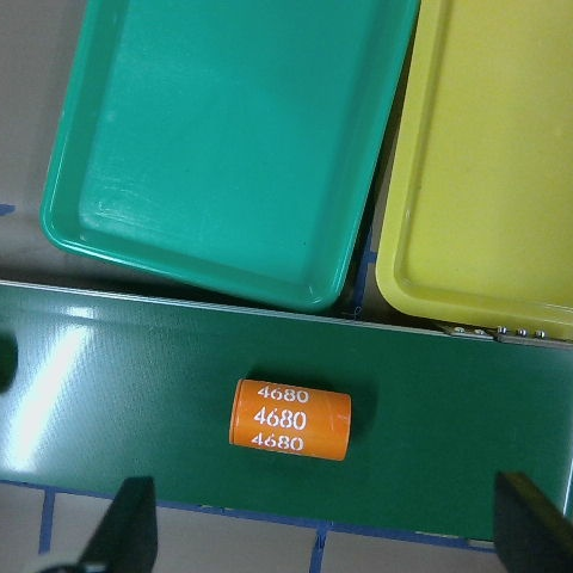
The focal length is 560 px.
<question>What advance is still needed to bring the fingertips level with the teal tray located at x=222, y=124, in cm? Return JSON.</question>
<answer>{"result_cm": 32.1}</answer>
